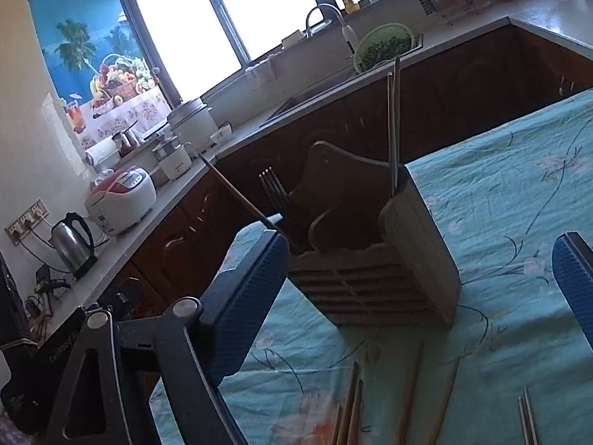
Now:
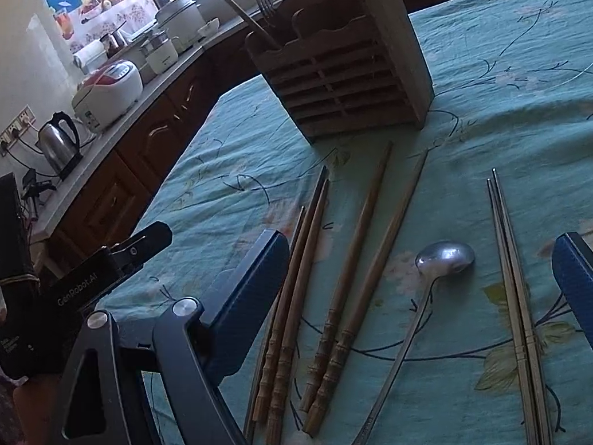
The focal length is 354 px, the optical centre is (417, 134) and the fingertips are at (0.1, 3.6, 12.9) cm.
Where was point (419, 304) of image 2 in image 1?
out of view
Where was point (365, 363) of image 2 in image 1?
out of view
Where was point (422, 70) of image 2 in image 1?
[447, 266]
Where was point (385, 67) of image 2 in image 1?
[411, 285]
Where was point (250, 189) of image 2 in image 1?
[281, 370]
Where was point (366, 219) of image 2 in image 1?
[404, 428]
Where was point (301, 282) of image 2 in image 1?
out of view
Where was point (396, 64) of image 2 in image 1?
[421, 280]
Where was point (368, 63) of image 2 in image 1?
[393, 280]
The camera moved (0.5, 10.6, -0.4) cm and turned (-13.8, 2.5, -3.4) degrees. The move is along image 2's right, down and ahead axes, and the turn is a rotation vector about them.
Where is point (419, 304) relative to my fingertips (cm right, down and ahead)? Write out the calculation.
Same point in image 1: out of view, so can't triangulate
Estimated depth ≈ 18.3 cm
Right of the camera ≈ 0.1 cm
Down from the camera ≈ 9.6 cm
From the fingertips = (right, down, depth) - fingertips = (0.1, 9.6, 18.3) - (0.1, 3.6, 12.9) = (0.0, 6.0, 5.4) cm
Between the fingers? no
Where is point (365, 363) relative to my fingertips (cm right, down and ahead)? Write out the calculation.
Same point in image 1: out of view, so can't triangulate
Estimated depth ≈ 16.3 cm
Right of the camera ≈ -2.9 cm
Down from the camera ≈ 12.6 cm
From the fingertips = (right, down, depth) - fingertips = (-2.9, 12.6, 16.3) - (0.1, 3.6, 12.9) = (-3.0, 9.0, 3.4) cm
Between the fingers? no
